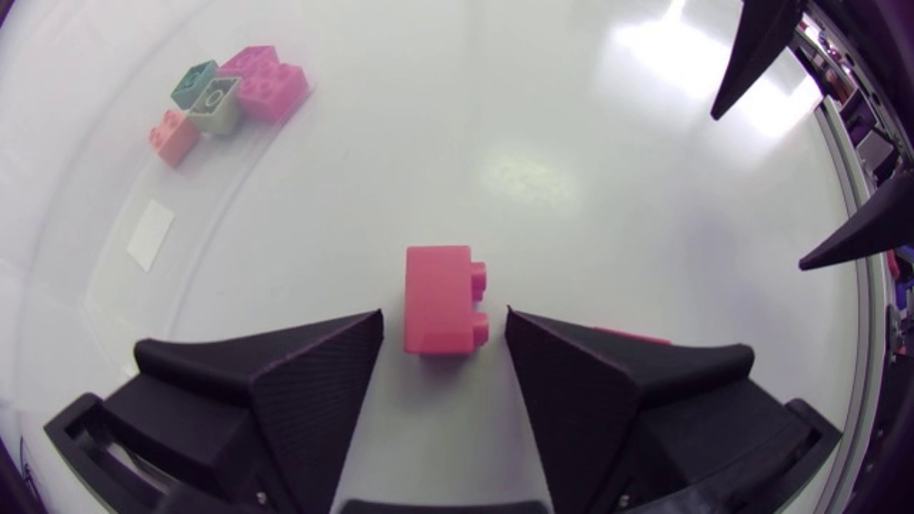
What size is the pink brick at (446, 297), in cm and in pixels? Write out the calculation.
Actual size ≈ 3.0 cm
Edge pixels: (446, 246), (446, 353)
Size in pixels = 353 − 246 = 107 px
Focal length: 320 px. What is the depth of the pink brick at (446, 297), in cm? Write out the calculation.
Distance = focal length × actual size / size in pixels = 320 × 3.0 / 107 = 9.0 cm
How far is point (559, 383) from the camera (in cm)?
6.6
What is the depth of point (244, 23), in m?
0.24
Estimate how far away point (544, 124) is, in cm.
15.4
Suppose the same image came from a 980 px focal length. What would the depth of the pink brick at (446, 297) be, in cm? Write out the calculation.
Distance = focal length × actual size / size in pixels = 980 × 3.0 / 107 = 27.5 cm
